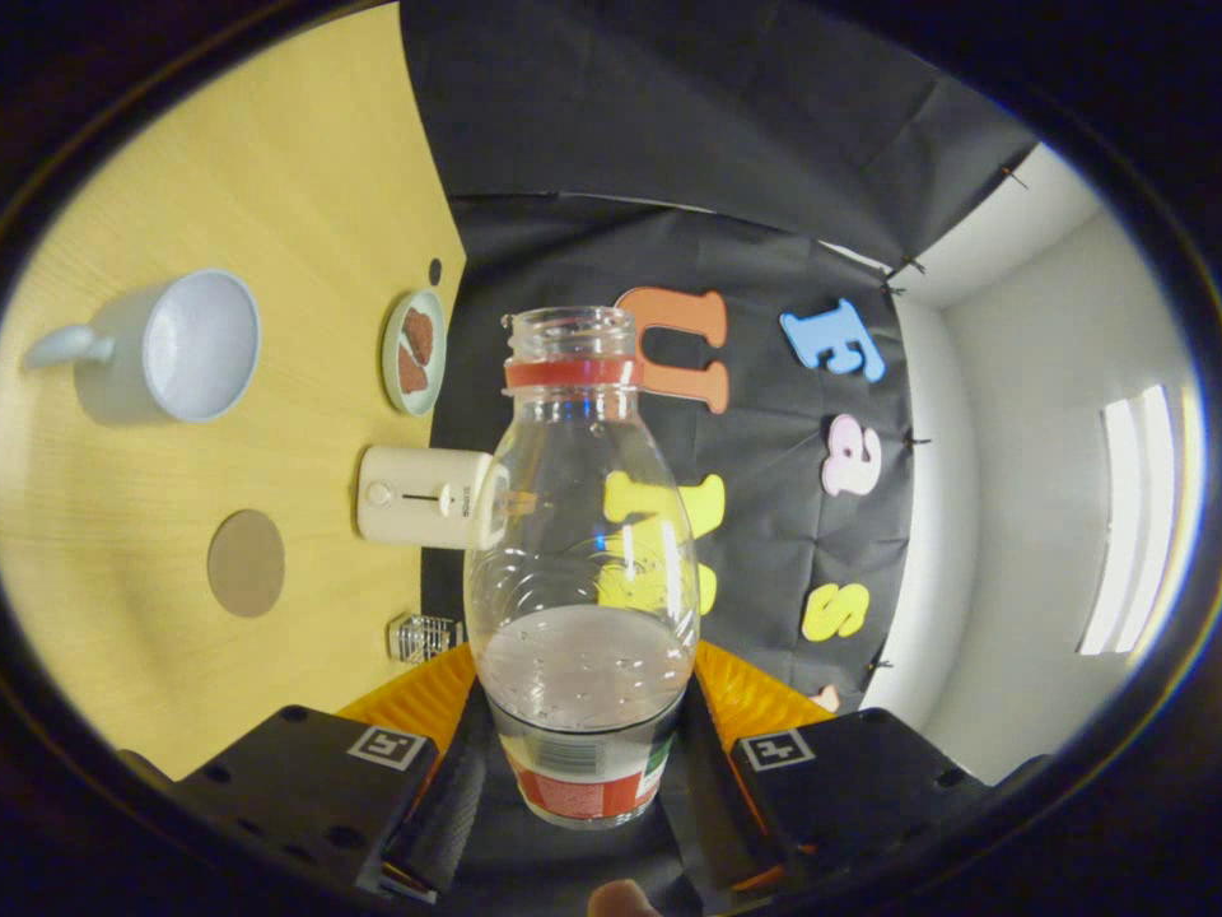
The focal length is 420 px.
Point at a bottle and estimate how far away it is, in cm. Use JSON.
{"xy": [582, 577], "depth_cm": 9.2}
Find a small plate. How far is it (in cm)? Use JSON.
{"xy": [413, 403], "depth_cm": 62.6}
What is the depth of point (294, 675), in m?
0.324
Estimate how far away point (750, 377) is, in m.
0.988
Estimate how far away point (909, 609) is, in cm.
116.0
